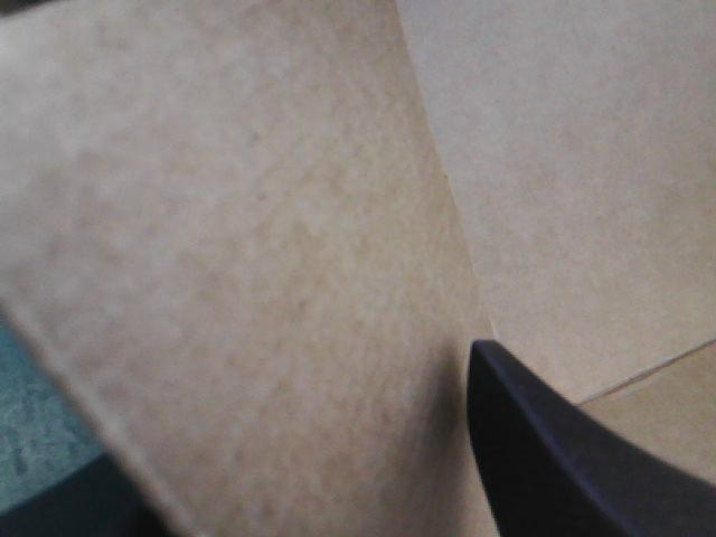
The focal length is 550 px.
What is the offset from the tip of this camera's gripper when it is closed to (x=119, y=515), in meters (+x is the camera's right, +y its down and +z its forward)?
(-0.028, 0.000, -0.057)

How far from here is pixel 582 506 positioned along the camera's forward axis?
0.065 m

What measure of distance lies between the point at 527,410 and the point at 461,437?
46mm

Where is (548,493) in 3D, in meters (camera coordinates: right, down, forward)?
(0.027, 0.035, 0.076)

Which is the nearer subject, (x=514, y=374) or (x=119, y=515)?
(x=119, y=515)

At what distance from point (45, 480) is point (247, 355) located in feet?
0.573

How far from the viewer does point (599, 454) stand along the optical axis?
7.4 cm

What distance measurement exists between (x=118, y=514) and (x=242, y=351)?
0.023 meters

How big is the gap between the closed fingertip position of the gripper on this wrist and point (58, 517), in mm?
67

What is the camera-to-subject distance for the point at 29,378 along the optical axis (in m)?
0.196

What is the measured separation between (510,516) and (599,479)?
32 millimetres

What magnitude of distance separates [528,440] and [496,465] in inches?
0.79

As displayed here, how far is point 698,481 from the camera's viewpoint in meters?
0.068

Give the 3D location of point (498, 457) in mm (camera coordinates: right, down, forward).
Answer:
(26, 39, 99)

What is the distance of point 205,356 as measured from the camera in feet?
0.199

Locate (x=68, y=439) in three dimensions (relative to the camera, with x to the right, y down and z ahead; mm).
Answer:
(-100, 70, 197)

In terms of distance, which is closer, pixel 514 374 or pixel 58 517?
pixel 58 517

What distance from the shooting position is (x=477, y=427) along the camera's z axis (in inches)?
4.40

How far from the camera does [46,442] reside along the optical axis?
7.70 inches

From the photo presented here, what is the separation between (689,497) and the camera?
63mm

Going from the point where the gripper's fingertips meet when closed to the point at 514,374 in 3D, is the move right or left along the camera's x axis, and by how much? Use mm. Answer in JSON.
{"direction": "right", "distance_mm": 27}

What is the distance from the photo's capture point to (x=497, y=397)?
0.098m
